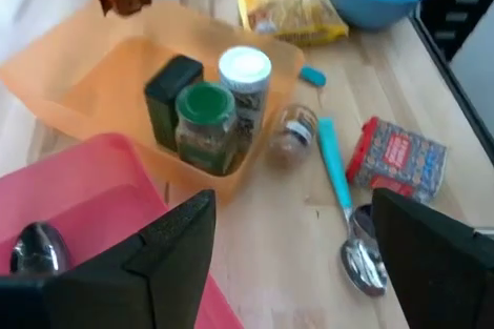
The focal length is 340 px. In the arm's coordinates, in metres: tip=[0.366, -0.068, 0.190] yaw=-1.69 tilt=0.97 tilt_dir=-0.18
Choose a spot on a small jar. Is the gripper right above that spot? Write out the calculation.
Small jar: pixel (205, 136)
Spot straight below the gripper: (252, 313)
Offset right in the picture ~ -0.044 m
Offset up in the picture ~ 0.110 m
Picture right, in the arm's axes = (cos(yaw), sin(yaw)) = (cos(-1.69), sin(-1.69)) = (-0.119, -0.993)
Picture up, in the arm's axes = (-sin(yaw), cos(yaw)) = (0.993, -0.119)
Move = offset right * picture right + offset up * picture up = -0.044 * (-0.119, -0.993) + 0.110 * (0.993, -0.119) = (0.114, 0.031) m
Goal = tip + move = (0.366, -0.068) + (0.114, 0.031) = (0.480, -0.037) m
Distance to move = sqrt(0.114**2 + 0.031**2) = 0.118 m
Lined up (within 0.02 m)? 0.118 >= 0.02, so no
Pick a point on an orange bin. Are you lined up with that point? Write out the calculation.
Orange bin: pixel (77, 76)
Spot straight below the gripper: (252, 313)
Offset right in the picture ~ -0.217 m
Offset up in the picture ~ 0.253 m
Picture right, in the arm's axes = (cos(yaw), sin(yaw)) = (cos(-1.69), sin(-1.69)) = (-0.119, -0.993)
Picture up, in the arm's axes = (-sin(yaw), cos(yaw)) = (0.993, -0.119)
Move = offset right * picture right + offset up * picture up = -0.217 * (-0.119, -0.993) + 0.253 * (0.993, -0.119) = (0.277, 0.185) m
Goal = tip + move = (0.366, -0.068) + (0.277, 0.185) = (0.643, 0.117) m
Distance to move = sqrt(0.277**2 + 0.185**2) = 0.333 m
Lined up (within 0.02 m)? 0.333 >= 0.02, so no
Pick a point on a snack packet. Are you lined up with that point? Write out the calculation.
Snack packet: pixel (287, 9)
Spot straight below the gripper: (252, 313)
Offset right in the picture ~ 0.035 m
Offset up in the picture ~ 0.356 m
Picture right, in the arm's axes = (cos(yaw), sin(yaw)) = (cos(-1.69), sin(-1.69)) = (-0.119, -0.993)
Picture up, in the arm's axes = (-sin(yaw), cos(yaw)) = (0.993, -0.119)
Move = offset right * picture right + offset up * picture up = 0.035 * (-0.119, -0.993) + 0.356 * (0.993, -0.119) = (0.349, -0.077) m
Goal = tip + move = (0.366, -0.068) + (0.349, -0.077) = (0.715, -0.145) m
Distance to move = sqrt(0.349**2 + (-0.077)**2) = 0.357 m
Lined up (within 0.02 m)? 0.357 >= 0.02, so no
